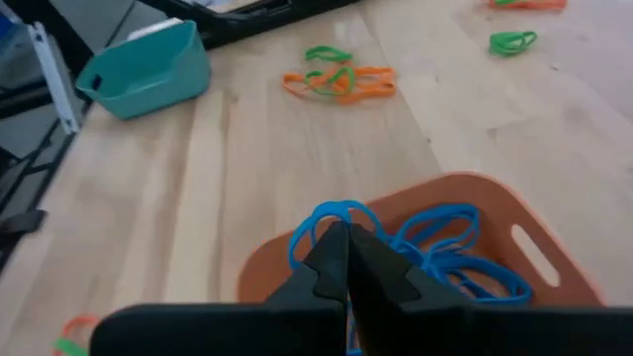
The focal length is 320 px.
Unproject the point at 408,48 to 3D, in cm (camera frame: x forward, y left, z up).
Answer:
(36.5, -10.4, 14.9)

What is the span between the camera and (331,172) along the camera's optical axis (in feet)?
0.918

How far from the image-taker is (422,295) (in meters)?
0.061

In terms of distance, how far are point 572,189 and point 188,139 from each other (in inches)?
14.01

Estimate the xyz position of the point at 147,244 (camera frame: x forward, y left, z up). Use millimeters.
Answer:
(282, 151, -58)

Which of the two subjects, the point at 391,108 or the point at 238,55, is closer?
the point at 391,108

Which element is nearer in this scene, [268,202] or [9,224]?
[268,202]

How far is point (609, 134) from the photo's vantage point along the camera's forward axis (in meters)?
0.234

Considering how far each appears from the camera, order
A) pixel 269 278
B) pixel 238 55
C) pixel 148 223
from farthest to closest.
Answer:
pixel 238 55, pixel 148 223, pixel 269 278

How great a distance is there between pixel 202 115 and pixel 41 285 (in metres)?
0.228

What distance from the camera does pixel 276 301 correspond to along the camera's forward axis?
56 millimetres

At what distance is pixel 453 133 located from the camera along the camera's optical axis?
10.71 inches

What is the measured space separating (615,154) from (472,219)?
132 mm

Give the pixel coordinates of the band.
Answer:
[331, 216]

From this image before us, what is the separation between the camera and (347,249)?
83mm

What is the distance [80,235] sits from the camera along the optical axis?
311mm

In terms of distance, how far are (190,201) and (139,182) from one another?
8.0 centimetres

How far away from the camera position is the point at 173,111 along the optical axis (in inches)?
16.16
